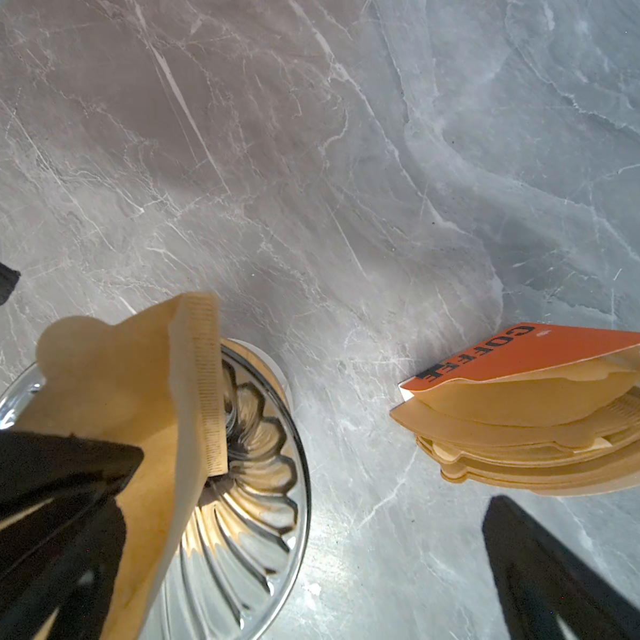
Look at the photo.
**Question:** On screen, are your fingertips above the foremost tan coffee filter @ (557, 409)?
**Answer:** No.

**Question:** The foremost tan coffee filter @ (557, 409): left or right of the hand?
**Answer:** To line up with the foremost tan coffee filter @ (557, 409), the gripper must shift right.

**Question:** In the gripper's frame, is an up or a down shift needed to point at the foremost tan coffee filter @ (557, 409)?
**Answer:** To aim directly at the foremost tan coffee filter @ (557, 409), the end effector must shift, in its own frame, down.

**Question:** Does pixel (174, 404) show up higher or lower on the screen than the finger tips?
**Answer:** In the image, pixel (174, 404) appears higher than the finger tips.

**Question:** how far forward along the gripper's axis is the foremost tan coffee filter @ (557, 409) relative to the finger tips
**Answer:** The along-axis distance from the fingertips to the foremost tan coffee filter @ (557, 409) works out to 0.097 meters.

